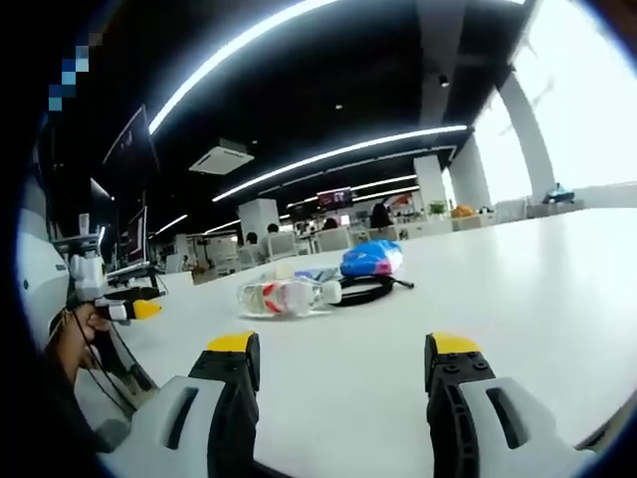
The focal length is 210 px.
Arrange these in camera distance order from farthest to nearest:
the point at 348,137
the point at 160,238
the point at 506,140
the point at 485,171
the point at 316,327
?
the point at 160,238, the point at 348,137, the point at 485,171, the point at 506,140, the point at 316,327

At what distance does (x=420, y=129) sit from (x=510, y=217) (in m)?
2.77

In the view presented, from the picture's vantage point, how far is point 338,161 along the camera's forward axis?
4771mm

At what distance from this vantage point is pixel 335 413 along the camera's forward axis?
0.339ft

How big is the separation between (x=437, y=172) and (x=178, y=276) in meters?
5.58

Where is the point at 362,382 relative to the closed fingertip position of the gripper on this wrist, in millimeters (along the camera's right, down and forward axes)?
(8, 51, 6)

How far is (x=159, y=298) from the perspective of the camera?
1.922 feet

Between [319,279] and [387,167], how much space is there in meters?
5.27

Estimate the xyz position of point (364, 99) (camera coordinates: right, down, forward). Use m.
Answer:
(0.422, -2.192, 2.692)

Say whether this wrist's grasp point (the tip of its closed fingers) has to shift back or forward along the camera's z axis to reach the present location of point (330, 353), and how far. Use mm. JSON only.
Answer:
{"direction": "forward", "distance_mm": 60}

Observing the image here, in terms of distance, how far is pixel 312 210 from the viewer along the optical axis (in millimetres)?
3939

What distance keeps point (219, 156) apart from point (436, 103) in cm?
384.7

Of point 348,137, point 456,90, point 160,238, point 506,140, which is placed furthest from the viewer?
point 160,238

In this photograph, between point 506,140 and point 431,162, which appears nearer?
point 506,140

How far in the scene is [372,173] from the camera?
17.261 ft

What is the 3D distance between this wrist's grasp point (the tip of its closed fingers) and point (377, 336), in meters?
0.09

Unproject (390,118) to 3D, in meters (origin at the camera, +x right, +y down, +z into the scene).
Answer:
(0.969, -2.252, 3.285)

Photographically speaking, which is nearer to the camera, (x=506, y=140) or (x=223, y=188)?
(x=506, y=140)

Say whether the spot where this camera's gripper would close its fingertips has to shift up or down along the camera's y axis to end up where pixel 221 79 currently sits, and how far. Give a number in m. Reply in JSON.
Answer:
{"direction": "up", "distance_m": 1.934}

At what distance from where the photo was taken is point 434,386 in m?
0.07

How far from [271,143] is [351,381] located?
4.01 metres

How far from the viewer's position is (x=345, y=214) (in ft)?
12.18

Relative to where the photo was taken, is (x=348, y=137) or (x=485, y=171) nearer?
(x=485, y=171)

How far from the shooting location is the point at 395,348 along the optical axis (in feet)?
0.57

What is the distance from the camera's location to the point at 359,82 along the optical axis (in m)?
2.29

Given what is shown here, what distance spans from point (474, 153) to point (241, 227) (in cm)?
562.4

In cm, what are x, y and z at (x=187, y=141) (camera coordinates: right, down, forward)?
(-239.8, -160.8, 248.0)
